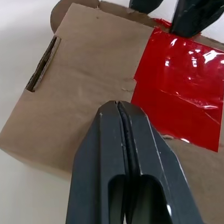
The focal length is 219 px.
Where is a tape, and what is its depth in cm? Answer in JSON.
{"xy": [187, 86], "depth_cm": 10.9}
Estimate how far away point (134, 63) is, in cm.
11.2
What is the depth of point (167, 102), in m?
0.105
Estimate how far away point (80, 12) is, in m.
0.124
